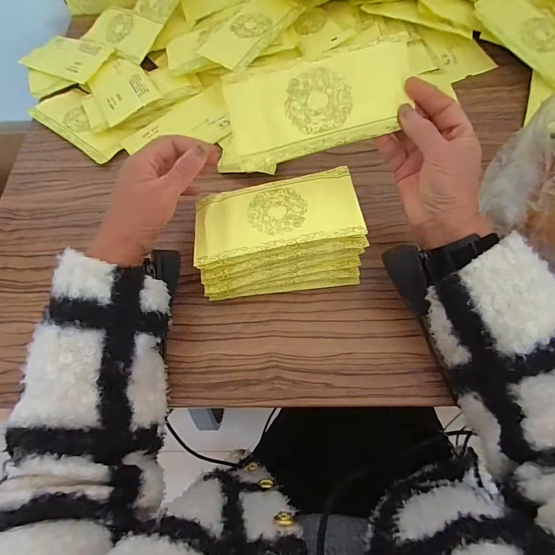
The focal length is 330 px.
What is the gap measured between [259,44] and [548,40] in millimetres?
405

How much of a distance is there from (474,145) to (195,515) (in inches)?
15.63

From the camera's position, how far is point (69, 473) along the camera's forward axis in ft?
0.840

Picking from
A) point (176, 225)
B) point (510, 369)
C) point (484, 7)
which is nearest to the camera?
point (510, 369)

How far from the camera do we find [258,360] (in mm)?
354

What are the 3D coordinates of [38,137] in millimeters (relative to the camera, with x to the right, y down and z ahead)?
(-365, -214, 505)

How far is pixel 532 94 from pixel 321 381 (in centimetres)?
50.0

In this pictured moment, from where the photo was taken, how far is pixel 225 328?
1.217ft

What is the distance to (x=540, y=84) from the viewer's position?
465 millimetres

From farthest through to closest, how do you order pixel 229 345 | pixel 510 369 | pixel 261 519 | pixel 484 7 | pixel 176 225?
pixel 484 7
pixel 176 225
pixel 229 345
pixel 261 519
pixel 510 369

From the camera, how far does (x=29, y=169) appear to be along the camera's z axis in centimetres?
47.9

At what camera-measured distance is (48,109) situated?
0.525 m

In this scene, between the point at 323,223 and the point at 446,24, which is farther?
the point at 446,24

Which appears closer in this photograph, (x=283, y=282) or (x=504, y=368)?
(x=504, y=368)

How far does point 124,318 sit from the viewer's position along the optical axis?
0.284 meters

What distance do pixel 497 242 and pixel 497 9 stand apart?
1.445 ft

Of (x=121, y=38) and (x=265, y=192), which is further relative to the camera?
(x=121, y=38)

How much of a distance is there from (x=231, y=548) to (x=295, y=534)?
0.058 metres

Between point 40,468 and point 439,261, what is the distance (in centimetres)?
37.0

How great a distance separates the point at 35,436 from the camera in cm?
26.3

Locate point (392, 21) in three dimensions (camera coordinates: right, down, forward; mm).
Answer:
(181, -402, 519)

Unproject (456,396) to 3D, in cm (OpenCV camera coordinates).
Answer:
(17.0, 11.3, 31.4)

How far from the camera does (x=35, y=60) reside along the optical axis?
555 mm
